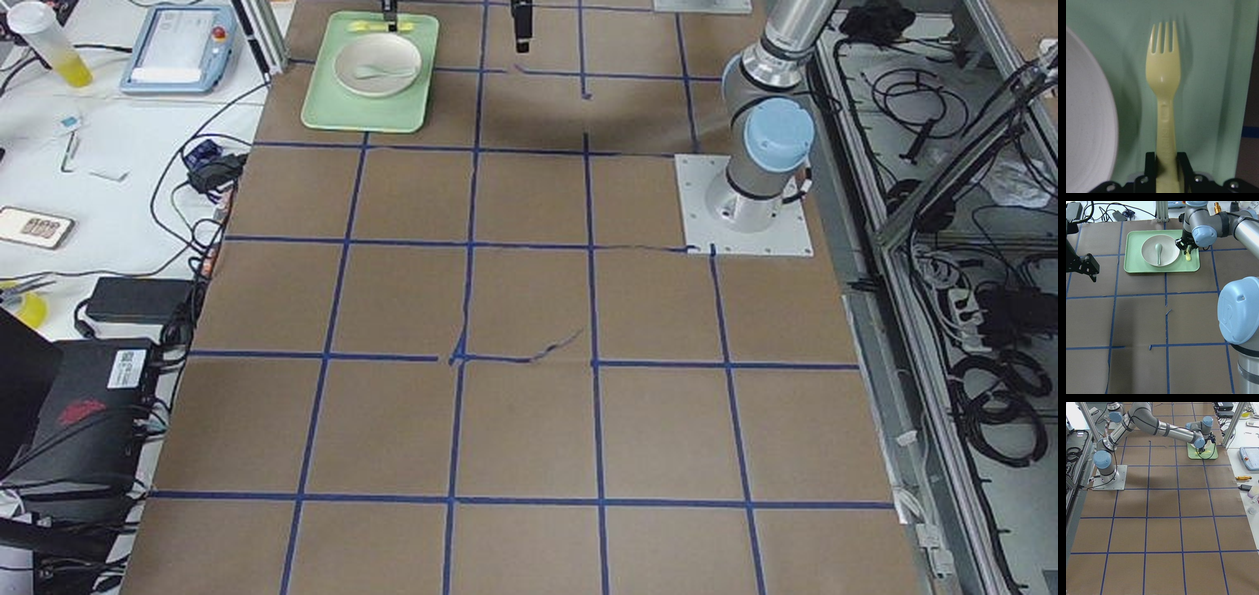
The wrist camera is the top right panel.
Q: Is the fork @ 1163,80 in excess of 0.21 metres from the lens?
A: No
